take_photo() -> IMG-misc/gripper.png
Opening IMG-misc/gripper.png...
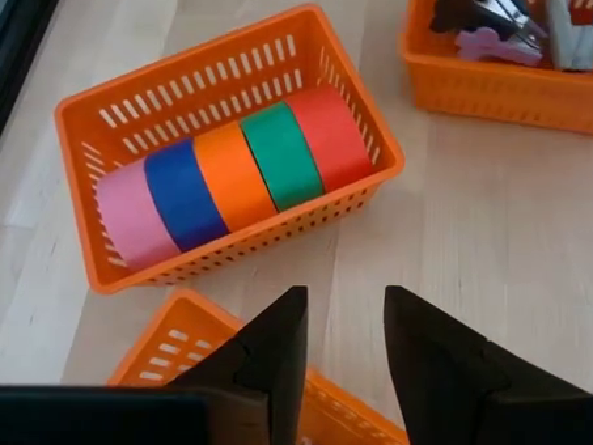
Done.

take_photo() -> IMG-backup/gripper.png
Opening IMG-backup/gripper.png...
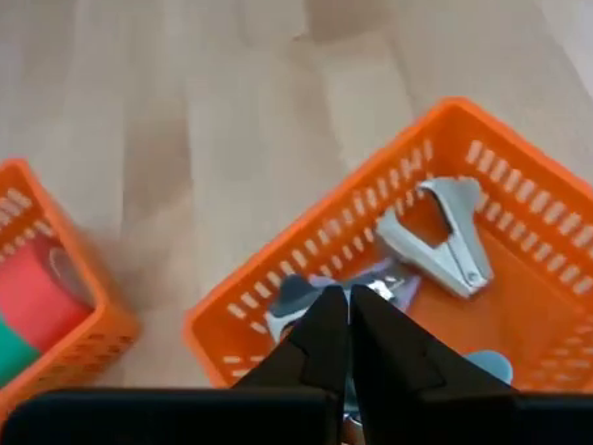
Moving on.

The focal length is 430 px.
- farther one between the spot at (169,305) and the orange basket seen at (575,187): spot at (169,305)
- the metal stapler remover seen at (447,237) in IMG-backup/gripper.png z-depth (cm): 21.3
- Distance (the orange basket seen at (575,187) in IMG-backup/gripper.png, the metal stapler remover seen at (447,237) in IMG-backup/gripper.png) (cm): 6.5
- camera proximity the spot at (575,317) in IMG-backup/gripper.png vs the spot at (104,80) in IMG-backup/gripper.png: spot at (575,317) in IMG-backup/gripper.png
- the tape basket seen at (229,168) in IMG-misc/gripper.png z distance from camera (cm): 19.6
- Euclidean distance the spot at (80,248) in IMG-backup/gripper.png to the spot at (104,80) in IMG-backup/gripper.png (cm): 18.4
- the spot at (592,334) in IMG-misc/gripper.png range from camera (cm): 21.2
